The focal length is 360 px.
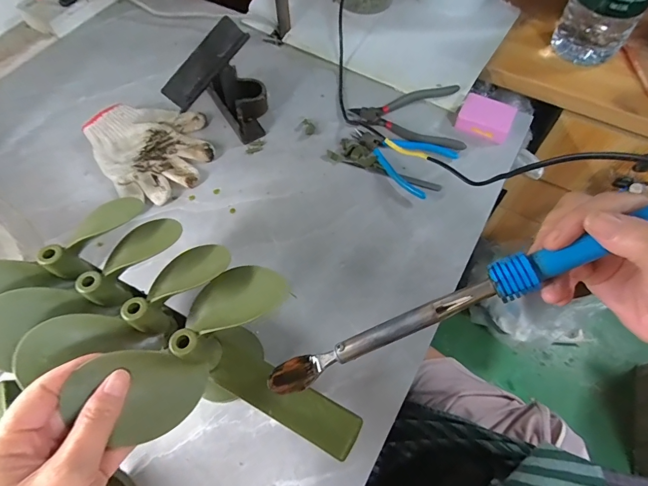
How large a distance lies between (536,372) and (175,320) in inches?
43.57

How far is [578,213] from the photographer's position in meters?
0.202

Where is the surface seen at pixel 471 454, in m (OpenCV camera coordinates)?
(0.176, 0.251, 0.420)

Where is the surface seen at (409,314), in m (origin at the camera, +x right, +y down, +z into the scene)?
(0.059, 0.049, 0.246)

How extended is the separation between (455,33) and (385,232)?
0.451 meters

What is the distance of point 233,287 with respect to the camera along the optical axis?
0.304 meters

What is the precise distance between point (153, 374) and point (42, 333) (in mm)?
79

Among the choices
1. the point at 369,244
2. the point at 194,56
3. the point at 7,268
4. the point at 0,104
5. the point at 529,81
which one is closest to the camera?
the point at 7,268

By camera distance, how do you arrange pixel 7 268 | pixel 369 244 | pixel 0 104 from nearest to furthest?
pixel 7 268 → pixel 369 244 → pixel 0 104

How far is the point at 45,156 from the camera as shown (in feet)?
1.894

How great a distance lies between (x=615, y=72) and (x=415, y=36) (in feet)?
1.116

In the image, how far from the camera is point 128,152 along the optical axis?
54.8 cm

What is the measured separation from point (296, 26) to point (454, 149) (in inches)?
15.41

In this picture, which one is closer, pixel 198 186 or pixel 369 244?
pixel 369 244

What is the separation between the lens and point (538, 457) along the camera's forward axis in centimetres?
29.2

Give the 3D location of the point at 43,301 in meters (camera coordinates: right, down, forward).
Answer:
(-0.207, 0.043, 0.287)

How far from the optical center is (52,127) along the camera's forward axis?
60.6 centimetres

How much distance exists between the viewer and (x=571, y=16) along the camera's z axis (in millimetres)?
567

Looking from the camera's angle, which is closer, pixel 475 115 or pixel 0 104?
pixel 475 115

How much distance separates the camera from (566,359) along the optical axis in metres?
1.048

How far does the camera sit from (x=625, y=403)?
0.981m

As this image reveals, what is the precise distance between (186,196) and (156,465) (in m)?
0.315

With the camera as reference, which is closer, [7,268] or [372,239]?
[7,268]
